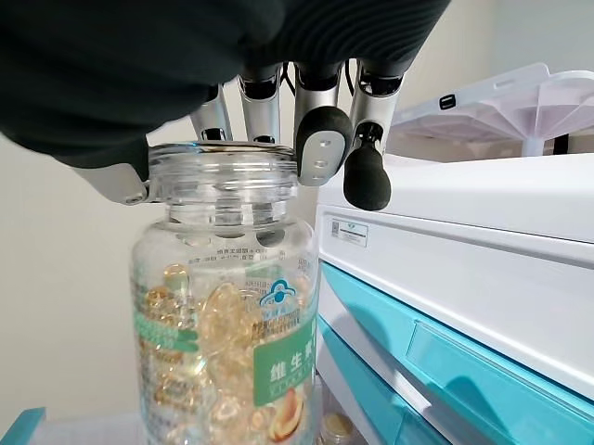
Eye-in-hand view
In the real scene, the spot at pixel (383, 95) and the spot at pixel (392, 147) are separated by 25.2 inches, point to point.
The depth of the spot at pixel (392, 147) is 26.6 inches.
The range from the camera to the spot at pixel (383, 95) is 3.4 inches.
